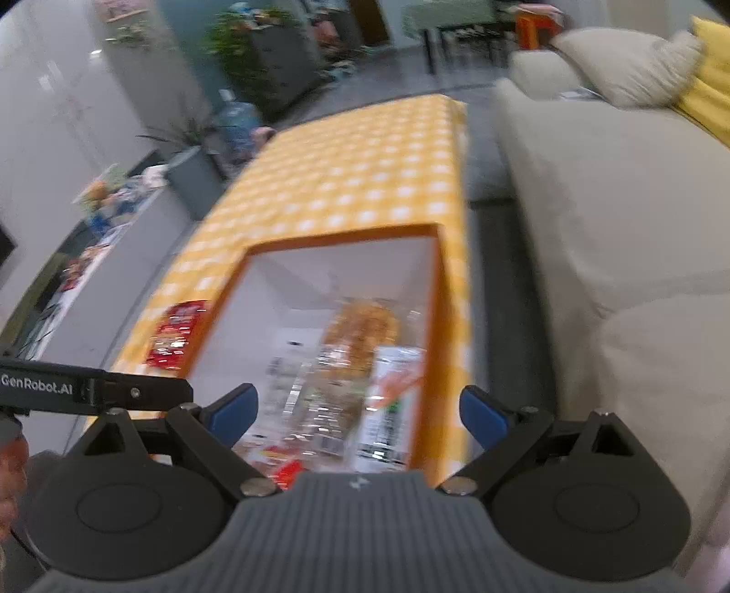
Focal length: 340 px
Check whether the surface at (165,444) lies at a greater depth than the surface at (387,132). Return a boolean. False
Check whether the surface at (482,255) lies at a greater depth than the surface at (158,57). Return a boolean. False
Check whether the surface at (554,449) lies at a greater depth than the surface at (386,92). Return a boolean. False
